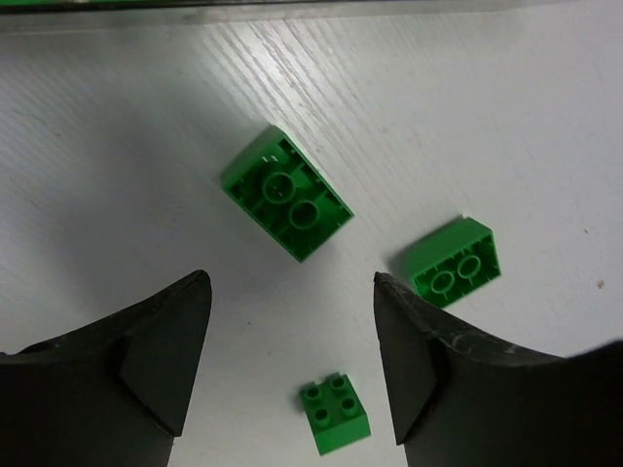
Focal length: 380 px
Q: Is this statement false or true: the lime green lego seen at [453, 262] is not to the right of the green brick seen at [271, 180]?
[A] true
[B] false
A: [B] false
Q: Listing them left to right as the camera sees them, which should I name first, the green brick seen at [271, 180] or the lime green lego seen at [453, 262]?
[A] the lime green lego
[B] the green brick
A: [B] the green brick
